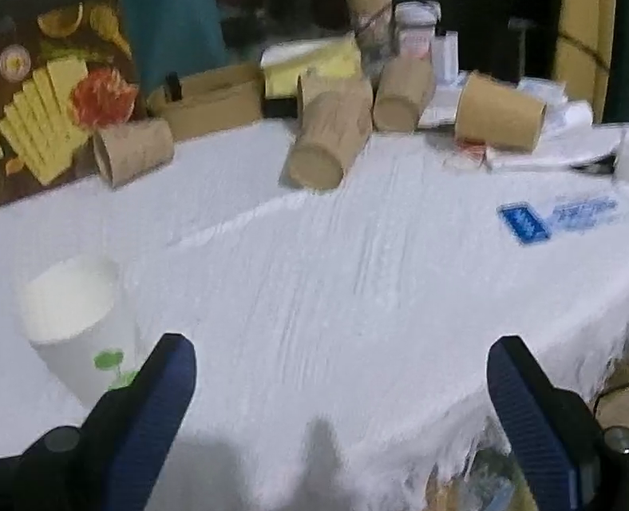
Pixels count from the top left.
Tell me the distance between the camera and pixel (248, 484). Roughly is fine.
Answer:
240 mm
Estimate the camera's range to pixel (81, 395). Roughly is fine.
Answer:
264 mm
From this vantage point, how far off is pixel (132, 129)? Roughly is fine.
Answer:
528 mm
Need to know if pixel (474, 167) is further from the camera than pixel (100, 165).
Answer:
No
Which one is closer to the lens, pixel (112, 11) or pixel (149, 314), in this image?
Answer:
Pixel (149, 314)
Could you work out the distance between pixel (248, 484) and pixel (149, 314)? Roughly is fine.
Answer:
166 mm
distance pixel (474, 167) and pixel (112, 11)
Roughly is fine.
Answer:
447 mm
Please estimate how far pixel (81, 395) lies from pixel (100, 165). Roughly is fine.
Answer:
374 mm
